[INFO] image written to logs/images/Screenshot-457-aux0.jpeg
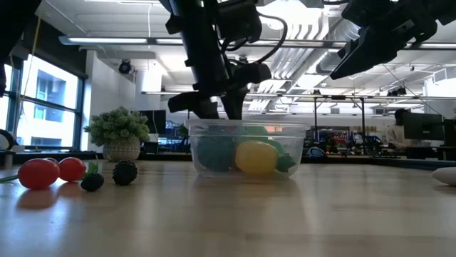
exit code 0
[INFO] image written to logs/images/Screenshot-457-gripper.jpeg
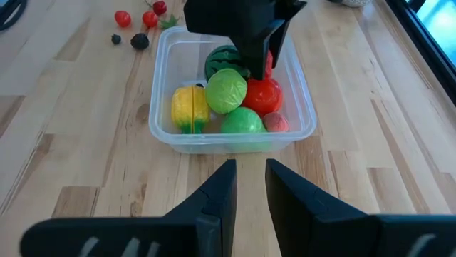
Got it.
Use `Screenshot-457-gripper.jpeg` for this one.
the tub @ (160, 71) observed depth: 269 millimetres
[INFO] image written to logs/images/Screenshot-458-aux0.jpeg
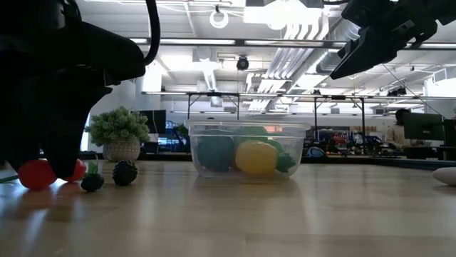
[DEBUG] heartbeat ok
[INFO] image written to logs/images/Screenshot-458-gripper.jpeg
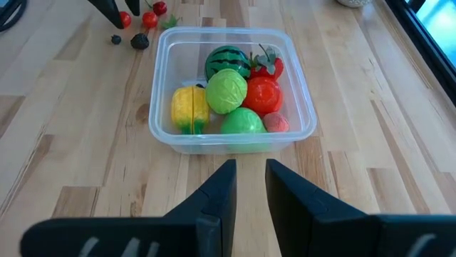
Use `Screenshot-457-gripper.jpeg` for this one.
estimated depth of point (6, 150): 265 millimetres
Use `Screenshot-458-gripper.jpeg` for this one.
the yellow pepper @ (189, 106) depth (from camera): 268 millimetres
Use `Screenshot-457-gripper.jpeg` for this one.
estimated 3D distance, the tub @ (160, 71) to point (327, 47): 316 millimetres
